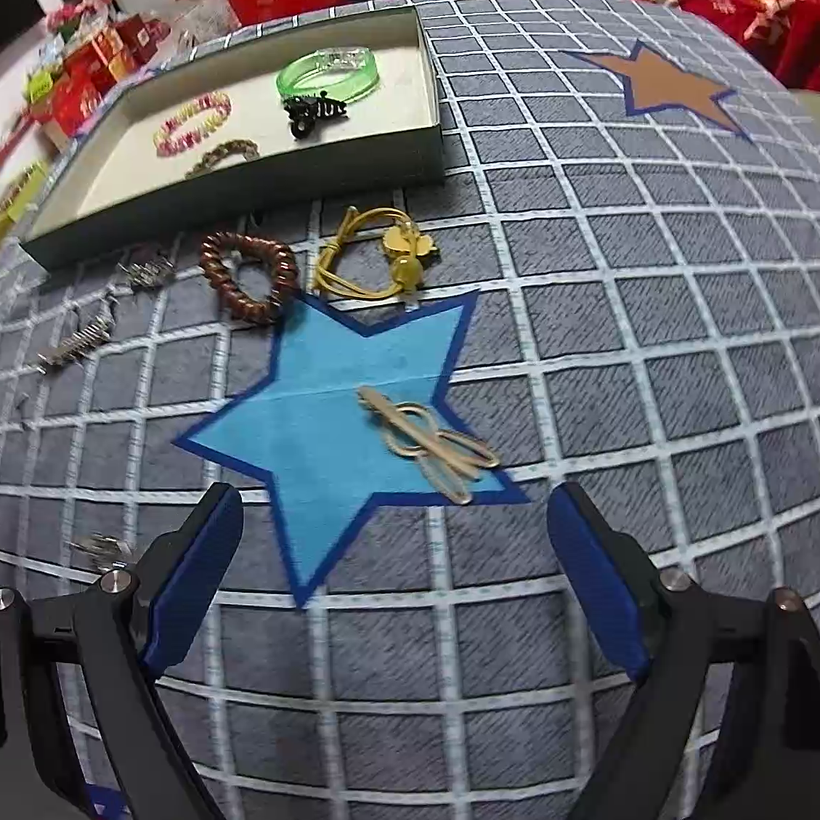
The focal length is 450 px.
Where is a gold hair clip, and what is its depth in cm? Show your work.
Position in the image: (450, 457)
Edges: (357, 389), (476, 479)
Span in pixels = √((476 - 357)² + (479 - 389)²) = 149 px
Physical span ≈ 5.2 cm
Distance from the camera = focal length × physical span / span in pixels = 450 × 5.2 / 149 = 15.7 cm
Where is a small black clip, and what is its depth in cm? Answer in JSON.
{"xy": [305, 110], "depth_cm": 24.1}
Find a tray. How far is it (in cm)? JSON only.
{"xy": [386, 152], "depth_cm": 19.5}
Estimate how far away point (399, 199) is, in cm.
21.2
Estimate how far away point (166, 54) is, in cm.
199.7
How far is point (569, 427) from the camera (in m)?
0.150
